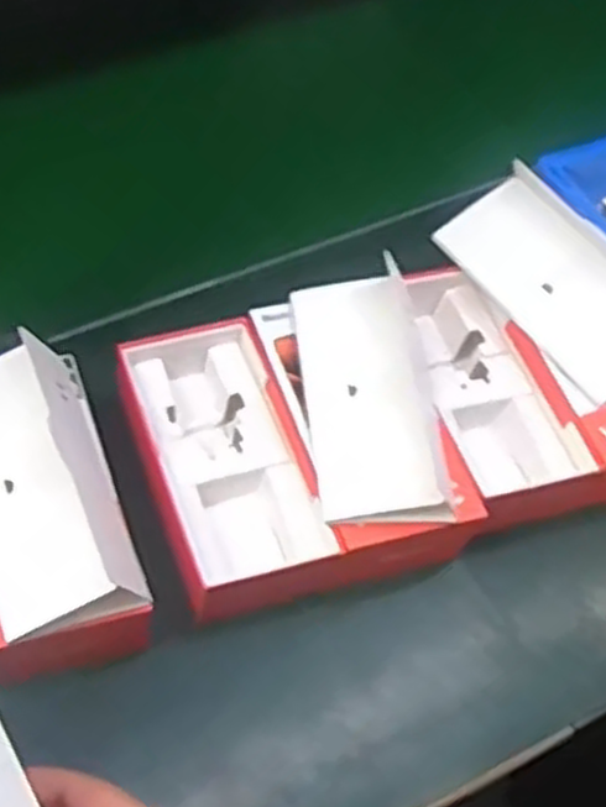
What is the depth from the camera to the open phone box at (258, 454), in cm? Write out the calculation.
Edges: (154, 502), (444, 428)
True size across the view ≈ 18.5 cm
Size in the image = sqrt((444 - 154)^2 + (502 - 428)^2) = 299 px
Focal length ≈ 970 px
Depth = focal length * true size / size in the image = 970 * 18.5 / 299 = 60.0 cm
